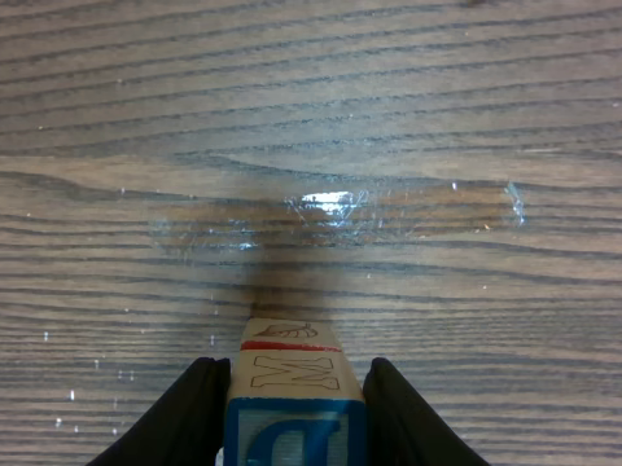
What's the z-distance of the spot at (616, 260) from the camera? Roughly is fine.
Roughly 16 centimeters

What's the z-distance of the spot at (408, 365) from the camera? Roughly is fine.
Roughly 15 centimeters

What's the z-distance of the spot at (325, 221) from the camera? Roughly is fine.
Roughly 15 centimeters

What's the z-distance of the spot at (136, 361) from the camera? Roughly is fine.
Roughly 14 centimeters

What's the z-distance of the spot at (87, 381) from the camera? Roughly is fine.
Roughly 14 centimeters

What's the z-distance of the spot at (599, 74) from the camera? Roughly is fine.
Roughly 16 centimeters

